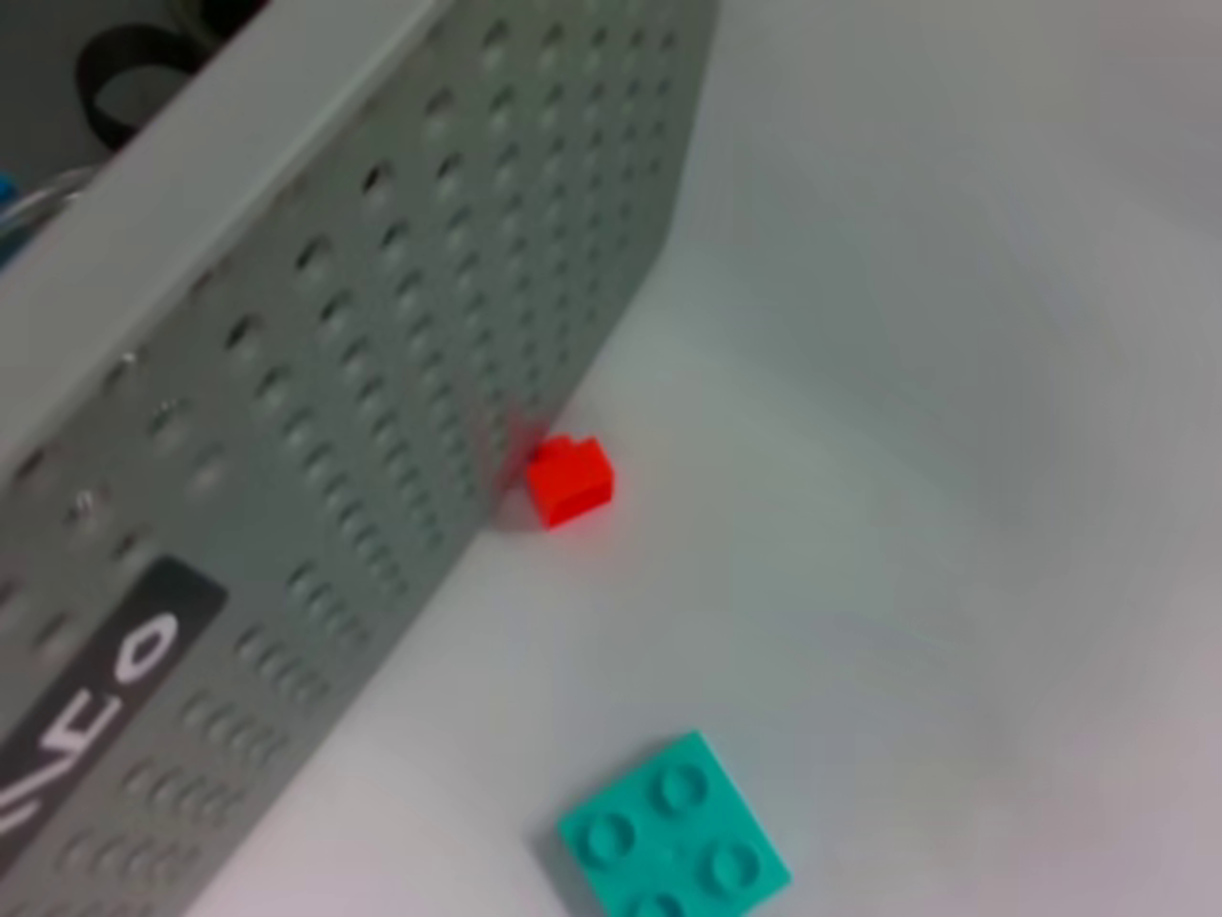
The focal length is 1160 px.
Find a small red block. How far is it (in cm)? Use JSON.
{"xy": [569, 476], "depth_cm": 22.2}
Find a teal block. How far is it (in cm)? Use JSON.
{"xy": [669, 845], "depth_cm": 20.4}
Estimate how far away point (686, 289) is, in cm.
25.2
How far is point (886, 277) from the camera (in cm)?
25.4
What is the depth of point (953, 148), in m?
0.27
